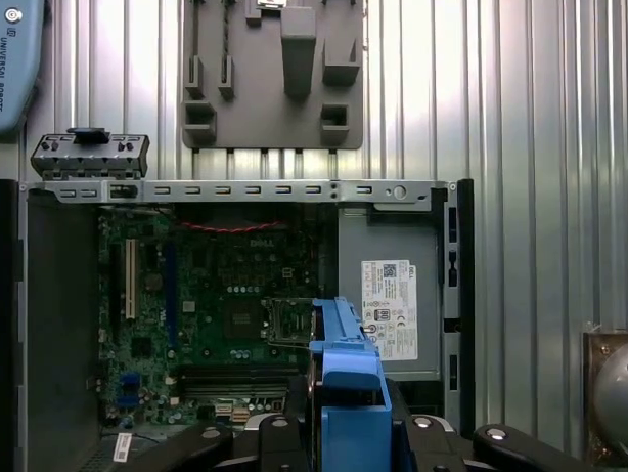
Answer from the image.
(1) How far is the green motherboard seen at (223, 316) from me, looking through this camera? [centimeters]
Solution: 44.7 centimeters
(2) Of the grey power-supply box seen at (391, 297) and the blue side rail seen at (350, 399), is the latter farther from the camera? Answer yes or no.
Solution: no
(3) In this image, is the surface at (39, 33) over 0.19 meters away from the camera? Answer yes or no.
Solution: yes
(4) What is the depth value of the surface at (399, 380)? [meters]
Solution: 0.311 meters
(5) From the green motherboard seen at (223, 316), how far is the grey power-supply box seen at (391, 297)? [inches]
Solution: 8.4 inches
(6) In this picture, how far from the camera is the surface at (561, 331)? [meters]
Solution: 0.474 meters
